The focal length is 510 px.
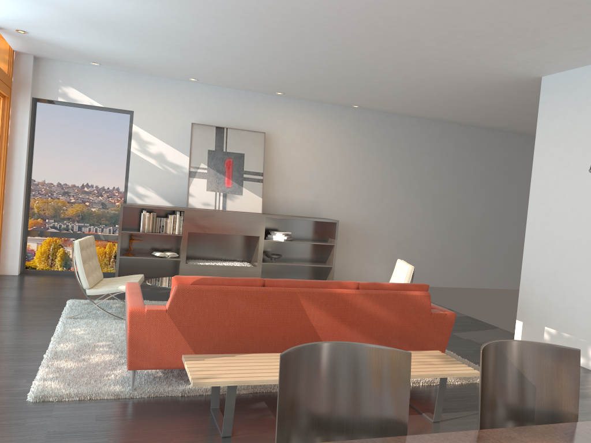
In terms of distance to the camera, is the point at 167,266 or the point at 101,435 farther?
the point at 167,266

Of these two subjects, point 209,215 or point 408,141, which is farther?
point 408,141

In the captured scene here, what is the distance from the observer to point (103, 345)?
4.44m

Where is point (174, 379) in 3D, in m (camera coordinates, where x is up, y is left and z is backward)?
(-1.21, 0.90, -3.79)

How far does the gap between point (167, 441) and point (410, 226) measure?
24.1 ft

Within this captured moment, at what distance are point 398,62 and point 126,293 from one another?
403cm

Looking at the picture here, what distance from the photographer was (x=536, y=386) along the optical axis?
204cm

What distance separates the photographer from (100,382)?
365 cm

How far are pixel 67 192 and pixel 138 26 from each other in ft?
10.8

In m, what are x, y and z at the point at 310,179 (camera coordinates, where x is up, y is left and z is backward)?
(0.66, -0.26, -8.88)

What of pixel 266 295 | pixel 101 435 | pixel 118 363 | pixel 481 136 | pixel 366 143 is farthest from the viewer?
pixel 481 136

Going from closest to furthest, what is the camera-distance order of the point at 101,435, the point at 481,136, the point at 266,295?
the point at 101,435
the point at 266,295
the point at 481,136

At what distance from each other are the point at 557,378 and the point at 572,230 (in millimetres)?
3993

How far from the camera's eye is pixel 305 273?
8.80 m

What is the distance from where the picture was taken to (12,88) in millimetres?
7194

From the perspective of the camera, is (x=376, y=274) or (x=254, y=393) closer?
(x=254, y=393)

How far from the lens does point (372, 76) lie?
6.73m

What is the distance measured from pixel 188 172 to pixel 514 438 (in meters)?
7.06

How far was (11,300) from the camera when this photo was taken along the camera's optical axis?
19.3 feet

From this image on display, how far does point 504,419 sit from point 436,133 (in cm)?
823

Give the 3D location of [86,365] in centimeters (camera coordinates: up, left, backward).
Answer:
(-115, 161, -395)

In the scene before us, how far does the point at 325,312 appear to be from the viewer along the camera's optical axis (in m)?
3.84

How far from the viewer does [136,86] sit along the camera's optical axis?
7857 millimetres
